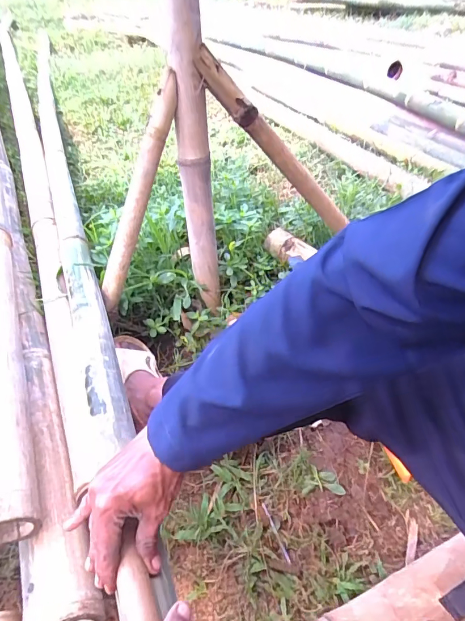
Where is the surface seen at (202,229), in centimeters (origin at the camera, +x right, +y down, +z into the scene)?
(-5.9, -15.8, 75.6)

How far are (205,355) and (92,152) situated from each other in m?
1.323

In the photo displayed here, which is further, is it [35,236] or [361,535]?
[35,236]

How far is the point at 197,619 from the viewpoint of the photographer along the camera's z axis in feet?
1.699

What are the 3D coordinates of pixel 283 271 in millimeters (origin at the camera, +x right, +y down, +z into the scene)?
(120, -92, 912)

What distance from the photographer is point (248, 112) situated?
63.1 centimetres

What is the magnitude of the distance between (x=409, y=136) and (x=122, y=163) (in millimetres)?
955

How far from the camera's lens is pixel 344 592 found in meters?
0.512

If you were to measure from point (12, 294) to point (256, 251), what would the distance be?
544 mm

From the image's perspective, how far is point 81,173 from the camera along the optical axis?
1.306 metres

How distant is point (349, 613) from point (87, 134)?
170.4 cm

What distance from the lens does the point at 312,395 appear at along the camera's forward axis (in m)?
0.362

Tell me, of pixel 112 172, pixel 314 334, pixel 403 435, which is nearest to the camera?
pixel 314 334

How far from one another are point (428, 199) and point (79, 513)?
436mm

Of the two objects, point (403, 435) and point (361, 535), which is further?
point (361, 535)

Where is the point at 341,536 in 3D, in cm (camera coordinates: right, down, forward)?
(16.7, 34.6, 59.3)

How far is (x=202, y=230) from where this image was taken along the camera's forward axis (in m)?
0.758

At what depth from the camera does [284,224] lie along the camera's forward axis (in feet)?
3.161

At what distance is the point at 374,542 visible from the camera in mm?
590

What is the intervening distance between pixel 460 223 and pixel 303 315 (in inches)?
5.21

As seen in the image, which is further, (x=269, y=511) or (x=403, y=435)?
(x=269, y=511)

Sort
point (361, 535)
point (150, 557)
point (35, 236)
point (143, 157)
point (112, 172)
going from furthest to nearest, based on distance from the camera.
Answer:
point (112, 172) > point (35, 236) > point (143, 157) > point (361, 535) > point (150, 557)

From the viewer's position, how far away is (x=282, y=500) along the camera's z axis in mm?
625
